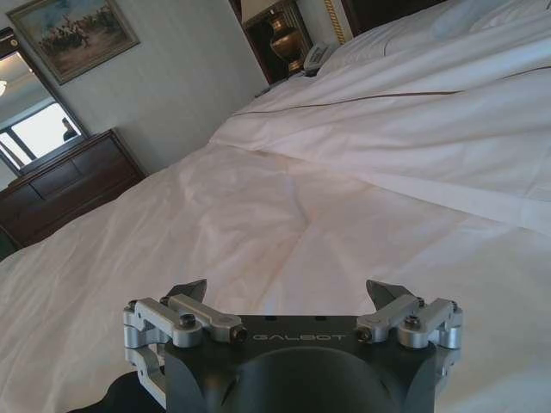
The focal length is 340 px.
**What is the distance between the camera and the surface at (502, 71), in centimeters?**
Somewhere near 42.5 cm.

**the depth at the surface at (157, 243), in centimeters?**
72.8 cm.

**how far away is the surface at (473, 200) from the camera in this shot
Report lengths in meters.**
Looks like 0.356 m.

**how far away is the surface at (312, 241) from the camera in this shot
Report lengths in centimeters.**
Roughly 44.7 cm from the viewpoint.

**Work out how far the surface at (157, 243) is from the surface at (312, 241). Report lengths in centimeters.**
I get 41.4 cm.

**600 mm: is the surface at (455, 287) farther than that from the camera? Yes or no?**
No.

